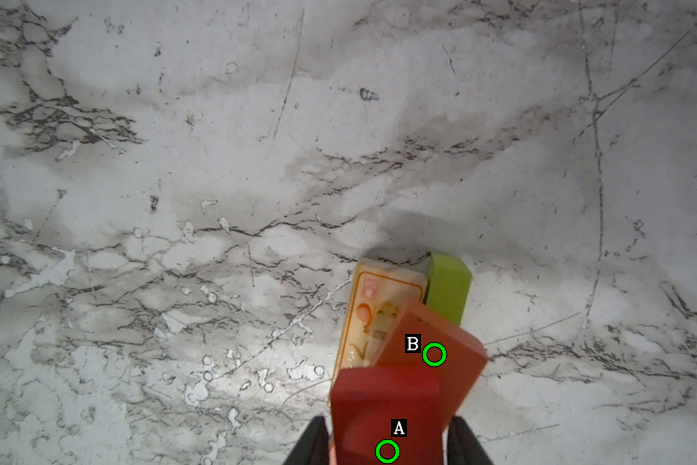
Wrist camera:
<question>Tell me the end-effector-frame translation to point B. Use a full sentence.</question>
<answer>In the end effector's own frame, reaching point B takes a move of 0.015 m right, 0.015 m up and 0.015 m forward.</answer>
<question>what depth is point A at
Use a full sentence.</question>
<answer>The distance between the lens and point A is 0.087 m.</answer>
